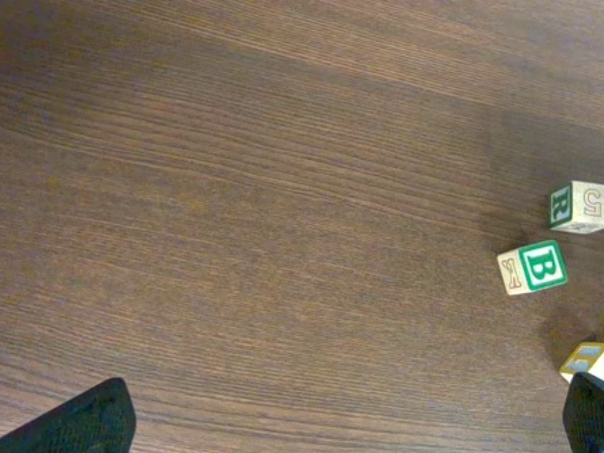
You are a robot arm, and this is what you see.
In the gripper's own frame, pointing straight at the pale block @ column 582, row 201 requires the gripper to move down.
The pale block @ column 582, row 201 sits 30.7 cm from the camera.
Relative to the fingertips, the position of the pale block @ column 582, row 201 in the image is higher.
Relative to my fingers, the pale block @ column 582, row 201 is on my right.
